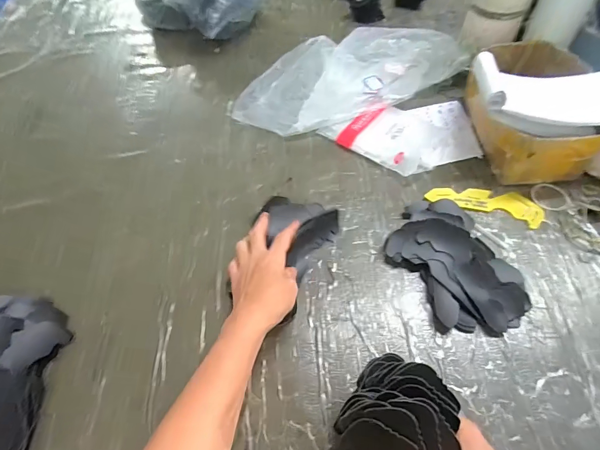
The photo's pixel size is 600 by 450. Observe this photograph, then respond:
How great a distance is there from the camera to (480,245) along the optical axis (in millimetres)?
457

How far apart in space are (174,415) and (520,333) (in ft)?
1.201

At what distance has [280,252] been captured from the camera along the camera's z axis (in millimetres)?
433

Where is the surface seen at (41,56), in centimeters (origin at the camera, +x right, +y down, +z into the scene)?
(-50.1, -32.6, 72.9)

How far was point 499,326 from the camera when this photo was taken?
420 mm

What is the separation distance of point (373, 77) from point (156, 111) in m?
0.370

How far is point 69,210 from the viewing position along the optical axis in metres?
0.531

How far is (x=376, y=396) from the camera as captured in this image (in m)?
0.323

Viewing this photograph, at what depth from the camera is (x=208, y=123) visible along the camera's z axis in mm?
622

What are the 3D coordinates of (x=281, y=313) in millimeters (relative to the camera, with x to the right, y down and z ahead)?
(-19, 92, 390)

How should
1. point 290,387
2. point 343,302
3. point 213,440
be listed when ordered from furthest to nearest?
1. point 343,302
2. point 290,387
3. point 213,440

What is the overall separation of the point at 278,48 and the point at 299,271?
0.482 meters

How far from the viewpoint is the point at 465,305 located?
43.0 cm

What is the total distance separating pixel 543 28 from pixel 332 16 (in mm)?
386

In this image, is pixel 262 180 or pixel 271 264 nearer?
pixel 271 264

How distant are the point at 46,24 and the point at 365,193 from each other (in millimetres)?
764

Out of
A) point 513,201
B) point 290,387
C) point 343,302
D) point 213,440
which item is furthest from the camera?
point 513,201

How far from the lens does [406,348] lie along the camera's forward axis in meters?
0.419

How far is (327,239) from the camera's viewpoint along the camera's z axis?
1.647 feet

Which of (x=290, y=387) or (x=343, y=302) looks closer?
(x=290, y=387)

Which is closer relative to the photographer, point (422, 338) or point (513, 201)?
point (422, 338)

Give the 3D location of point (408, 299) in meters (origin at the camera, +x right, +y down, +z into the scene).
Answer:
(0.130, 0.089, 0.449)

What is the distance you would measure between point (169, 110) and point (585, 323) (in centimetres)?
65.9
